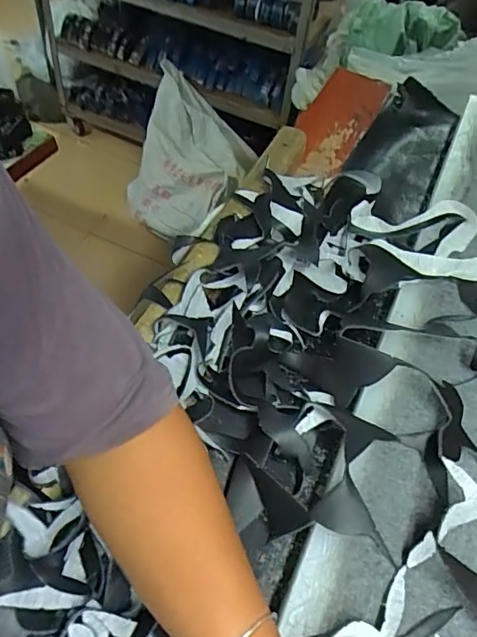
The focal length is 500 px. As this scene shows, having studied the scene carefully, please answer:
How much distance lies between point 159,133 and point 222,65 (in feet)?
1.018

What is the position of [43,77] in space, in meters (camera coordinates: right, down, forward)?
(-0.785, -0.968, 2.020)

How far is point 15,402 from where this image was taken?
0.271m

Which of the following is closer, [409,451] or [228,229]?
[409,451]

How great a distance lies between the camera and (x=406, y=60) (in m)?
1.002

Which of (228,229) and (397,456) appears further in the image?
(228,229)

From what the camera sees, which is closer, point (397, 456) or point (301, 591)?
point (301, 591)

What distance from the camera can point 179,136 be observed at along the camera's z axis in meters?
1.708

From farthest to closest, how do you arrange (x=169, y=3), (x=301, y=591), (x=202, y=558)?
(x=169, y=3) > (x=301, y=591) > (x=202, y=558)

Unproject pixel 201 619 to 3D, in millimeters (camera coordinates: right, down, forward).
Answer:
(-22, 175, 292)

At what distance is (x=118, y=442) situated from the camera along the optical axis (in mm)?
326

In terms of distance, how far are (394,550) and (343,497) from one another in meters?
0.056

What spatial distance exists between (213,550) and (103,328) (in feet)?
0.501

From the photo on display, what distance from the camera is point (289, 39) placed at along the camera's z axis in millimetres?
1468

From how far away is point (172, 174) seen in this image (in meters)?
1.719

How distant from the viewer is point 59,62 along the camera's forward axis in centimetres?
184.4

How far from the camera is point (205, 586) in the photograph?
29.7 centimetres

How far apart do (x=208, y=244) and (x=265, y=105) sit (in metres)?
1.300

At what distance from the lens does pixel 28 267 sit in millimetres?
249

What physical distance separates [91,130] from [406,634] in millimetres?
2042

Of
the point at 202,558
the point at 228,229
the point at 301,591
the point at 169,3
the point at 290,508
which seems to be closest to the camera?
the point at 202,558

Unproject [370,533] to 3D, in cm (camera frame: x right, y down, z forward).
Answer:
(11.1, 17.9, 42.0)

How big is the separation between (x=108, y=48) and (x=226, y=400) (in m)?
1.632
